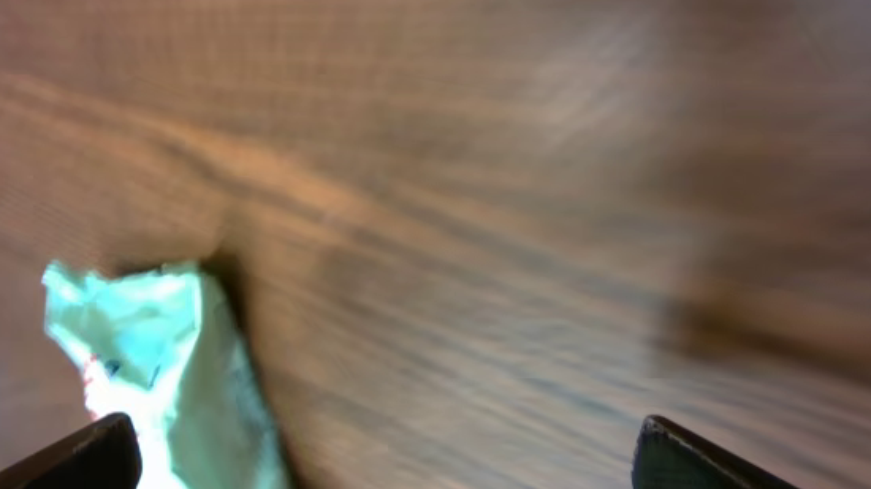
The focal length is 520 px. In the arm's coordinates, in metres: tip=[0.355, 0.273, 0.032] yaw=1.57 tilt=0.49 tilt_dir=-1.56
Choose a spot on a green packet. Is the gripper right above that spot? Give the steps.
Green packet: pixel (143, 328)
Where the gripper would land: (459, 339)
Error right in the image ≈ -0.095 m
Error up in the image ≈ -0.015 m, ignoring height (the point only appears above the landing spot because of the viewpoint)
Image right, in the arm's axes = (cos(yaw), sin(yaw)) = (cos(1.57), sin(1.57)) = (0.001, 1.000)
Image up, in the arm's axes = (-sin(yaw), cos(yaw)) = (-1.000, 0.001)
Move = error right × image right + error up × image up = -0.095 × (0.001, 1.000) + (-0.015) × (-1.000, 0.001) = (0.015, -0.095) m
Target = tip + move = (0.355, 0.273) + (0.015, -0.095) = (0.370, 0.178) m
Distance to move = √(0.015² + (-0.095)²) = 0.096 m
Lined up (within 0.02 m)? 0.096 ≥ 0.02, so no
